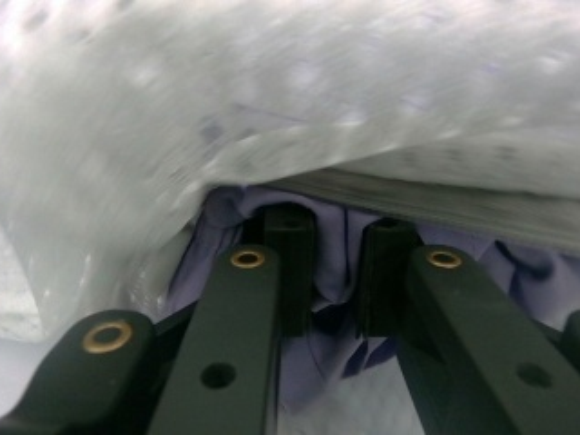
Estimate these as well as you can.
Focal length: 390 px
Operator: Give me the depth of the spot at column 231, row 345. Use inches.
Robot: 2.3 inches
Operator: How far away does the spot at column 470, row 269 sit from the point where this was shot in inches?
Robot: 2.9 inches
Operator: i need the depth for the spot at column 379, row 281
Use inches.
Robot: 3.5 inches
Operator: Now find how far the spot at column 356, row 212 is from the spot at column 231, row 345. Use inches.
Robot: 1.7 inches
